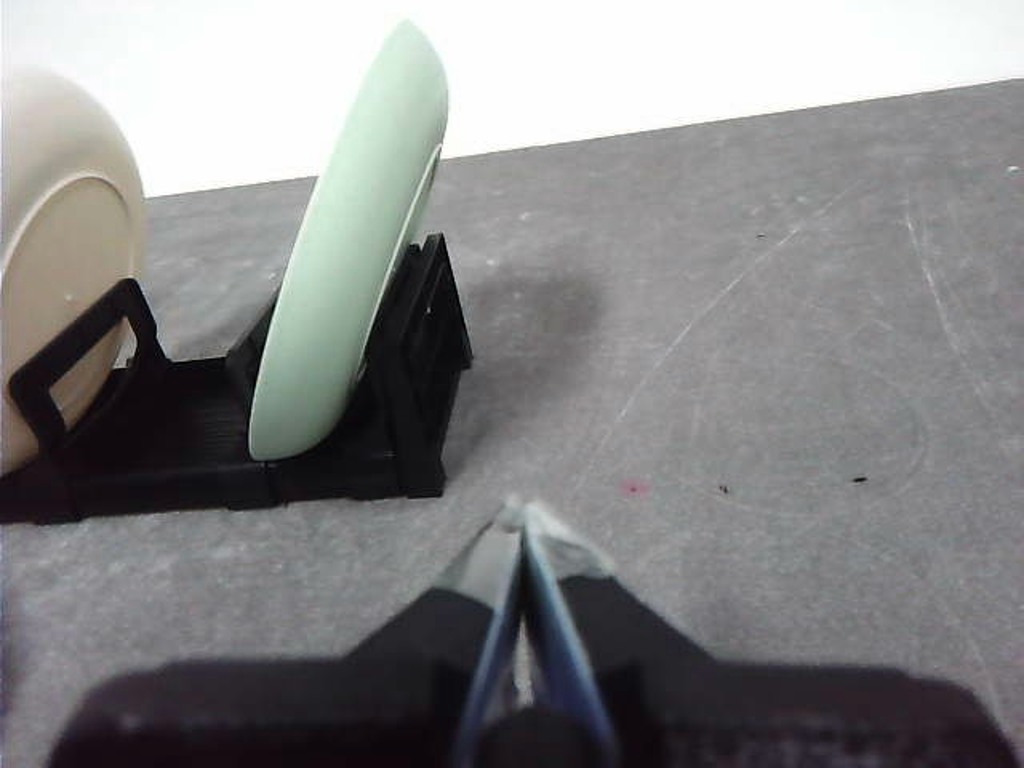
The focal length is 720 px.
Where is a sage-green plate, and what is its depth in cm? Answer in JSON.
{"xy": [372, 191], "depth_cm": 24.1}
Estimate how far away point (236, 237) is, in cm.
65.5
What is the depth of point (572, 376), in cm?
38.5
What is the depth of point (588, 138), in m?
0.737
